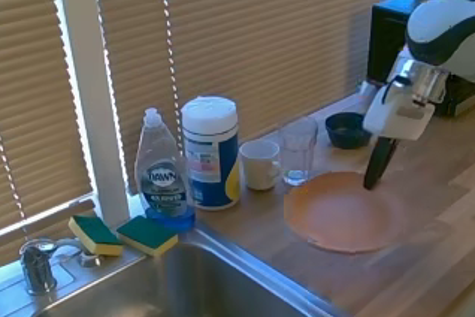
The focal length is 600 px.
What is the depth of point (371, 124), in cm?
94.7
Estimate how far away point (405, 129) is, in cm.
101.9
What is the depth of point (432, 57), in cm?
84.7
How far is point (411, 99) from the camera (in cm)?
97.6
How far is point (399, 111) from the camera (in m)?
0.967
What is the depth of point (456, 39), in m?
0.822
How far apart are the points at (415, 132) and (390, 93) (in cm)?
16.2
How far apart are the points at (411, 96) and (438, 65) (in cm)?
10.6
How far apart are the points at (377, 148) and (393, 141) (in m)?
0.030
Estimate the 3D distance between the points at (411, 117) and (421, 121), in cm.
6.2
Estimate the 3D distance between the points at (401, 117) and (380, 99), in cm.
6.0
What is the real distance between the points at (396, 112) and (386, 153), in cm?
9.1
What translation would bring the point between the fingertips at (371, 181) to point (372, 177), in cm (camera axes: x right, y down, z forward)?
0.0, -0.8, -1.2
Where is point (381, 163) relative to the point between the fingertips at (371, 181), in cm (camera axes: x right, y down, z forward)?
1.3, -3.1, -2.6
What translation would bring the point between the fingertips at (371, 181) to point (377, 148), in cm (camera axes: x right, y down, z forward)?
0.5, -5.7, -2.6
